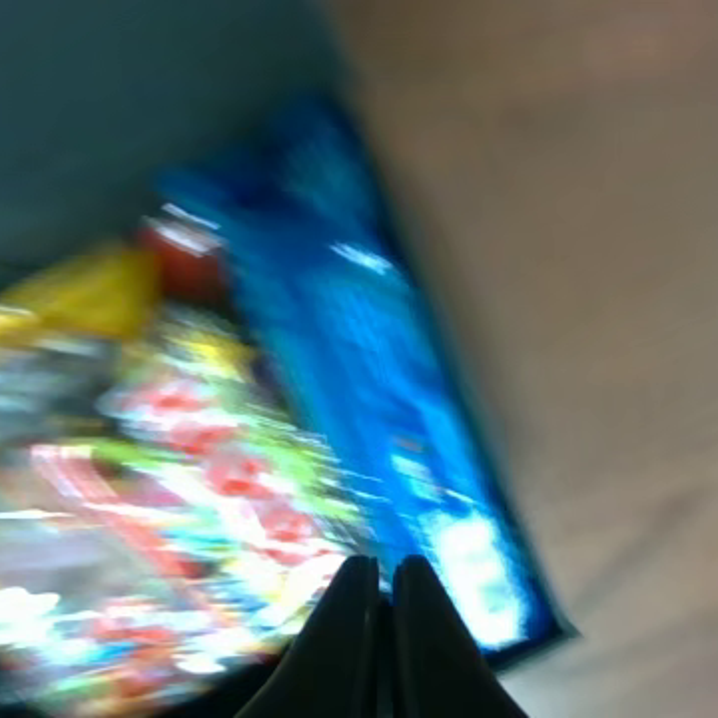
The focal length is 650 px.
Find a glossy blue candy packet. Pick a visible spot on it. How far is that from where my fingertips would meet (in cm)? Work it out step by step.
Where the fingertips would meet: at (376, 589), depth ≈ 9.5 cm
Glossy blue candy packet: at (282, 196), depth ≈ 18.3 cm
Forward = object depth − fingertip depth = 18.3 − 9.5 = 8.8 cm
Right of the fingertips ≈ -2.8 cm
Down from the fingertips ≈ -8.0 cm
Straight-line distance = √(forward² + right² + down²) = √(8.8² + (-2.8)² + (-8.0)²) = 12.2 cm
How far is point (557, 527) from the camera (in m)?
0.283
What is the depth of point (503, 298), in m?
0.269
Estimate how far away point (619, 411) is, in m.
0.281
